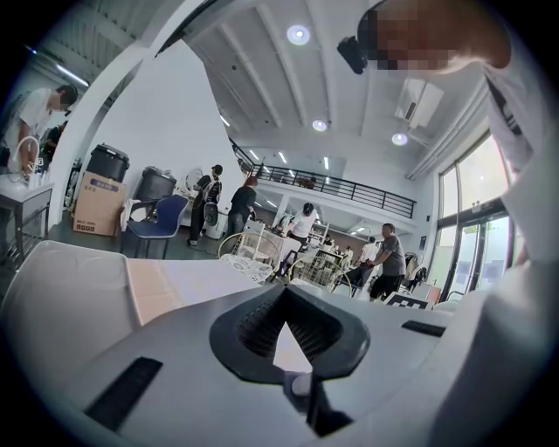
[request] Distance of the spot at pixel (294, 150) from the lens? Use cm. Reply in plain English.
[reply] 535cm from the camera.
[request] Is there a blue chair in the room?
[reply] Yes, on the left side.
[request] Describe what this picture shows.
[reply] A fisheye view from a gripper shows a white table surface in a large, bright room with a high ceiling, where several people are standing or working around equipment beneath an upper level.
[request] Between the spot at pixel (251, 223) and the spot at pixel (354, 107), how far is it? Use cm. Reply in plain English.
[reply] They're about 523cm apart.
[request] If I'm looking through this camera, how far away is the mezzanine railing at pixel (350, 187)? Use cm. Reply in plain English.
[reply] Roughly 450cm from the viewpoint.
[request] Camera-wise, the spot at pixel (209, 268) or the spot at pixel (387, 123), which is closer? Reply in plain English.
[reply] The spot at pixel (209, 268) is closer.
